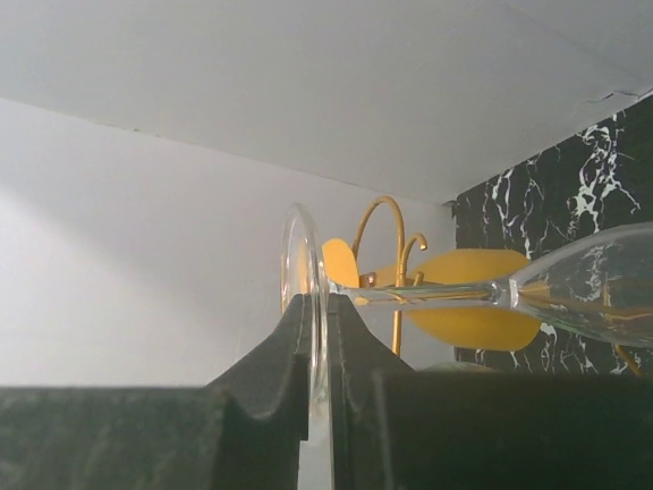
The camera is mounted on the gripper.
* **camera depth of the surface at (36, 77) (inches):** 23
* **viewer distance to the surface at (90, 39) (inches):** 21
* **camera-nearest of the surface at (57, 84) and the surface at (472, 224):** surface at (57, 84)
* **lens-to-surface at (514, 210) distance (inches):** 27
* **d(the surface at (57, 84), the surface at (90, 39)) (inches):** 5
* **camera-to-surface at (465, 153) distance (inches):** 27
* **direct distance the surface at (465, 153)–the surface at (36, 77) (inches):** 22
